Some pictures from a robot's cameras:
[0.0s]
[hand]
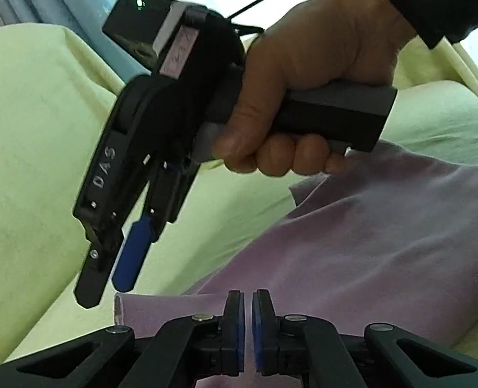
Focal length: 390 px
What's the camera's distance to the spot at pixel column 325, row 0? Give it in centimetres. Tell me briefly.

Estimated at 20.0 cm.

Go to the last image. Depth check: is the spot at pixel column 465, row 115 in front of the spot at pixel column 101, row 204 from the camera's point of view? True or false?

false

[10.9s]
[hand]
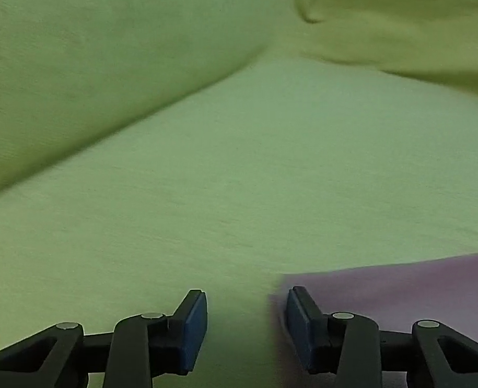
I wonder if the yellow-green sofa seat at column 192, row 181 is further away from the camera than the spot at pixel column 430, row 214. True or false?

true

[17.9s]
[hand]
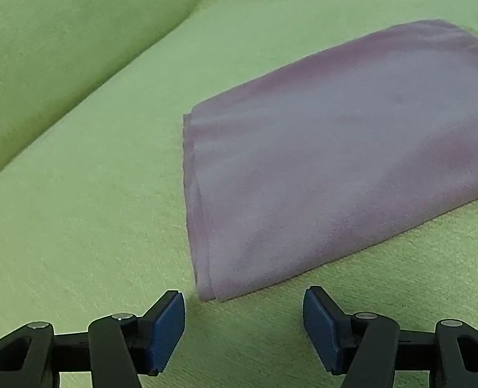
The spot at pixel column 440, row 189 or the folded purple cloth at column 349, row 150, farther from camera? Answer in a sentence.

The folded purple cloth at column 349, row 150 is farther.

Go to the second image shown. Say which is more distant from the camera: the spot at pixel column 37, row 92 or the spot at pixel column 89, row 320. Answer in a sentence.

It would be the spot at pixel column 37, row 92.

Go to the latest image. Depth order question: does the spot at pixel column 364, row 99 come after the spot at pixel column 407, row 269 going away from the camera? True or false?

true

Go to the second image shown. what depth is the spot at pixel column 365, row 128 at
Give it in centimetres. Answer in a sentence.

I'd say 34.6 cm.

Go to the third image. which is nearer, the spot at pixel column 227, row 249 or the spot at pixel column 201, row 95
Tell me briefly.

the spot at pixel column 227, row 249

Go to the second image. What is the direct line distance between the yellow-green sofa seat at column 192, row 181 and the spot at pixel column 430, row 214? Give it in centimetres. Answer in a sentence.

They're about 16.6 cm apart.

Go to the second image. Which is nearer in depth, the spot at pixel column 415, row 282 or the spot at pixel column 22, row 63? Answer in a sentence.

It looks like the spot at pixel column 415, row 282 is nearer.

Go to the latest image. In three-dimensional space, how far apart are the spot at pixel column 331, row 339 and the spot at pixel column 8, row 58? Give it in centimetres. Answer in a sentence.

It comes to 46.8 cm.

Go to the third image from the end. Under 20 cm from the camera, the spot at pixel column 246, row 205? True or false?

false

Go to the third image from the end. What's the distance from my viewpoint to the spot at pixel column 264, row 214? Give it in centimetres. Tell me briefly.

Close to 36.2 cm.

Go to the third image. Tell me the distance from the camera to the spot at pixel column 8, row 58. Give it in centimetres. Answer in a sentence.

It's roughly 39.3 cm from the lens.

